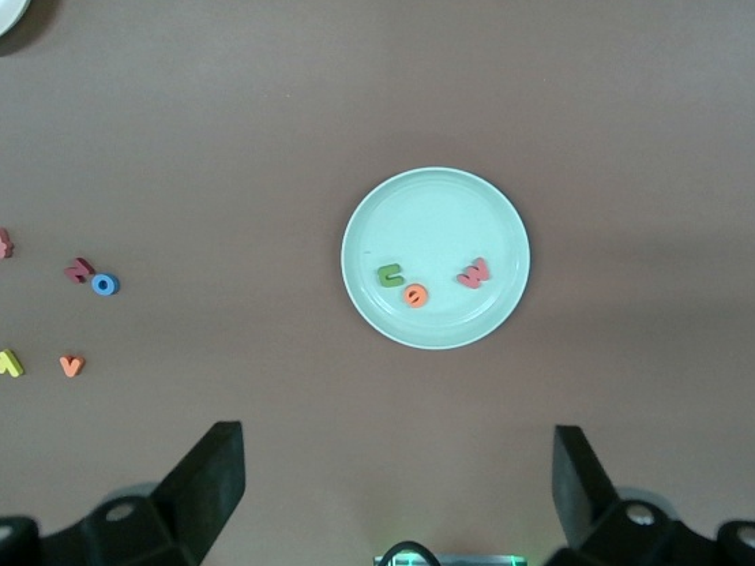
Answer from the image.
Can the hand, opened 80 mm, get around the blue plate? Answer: No.
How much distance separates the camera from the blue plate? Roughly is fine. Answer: 567 mm.
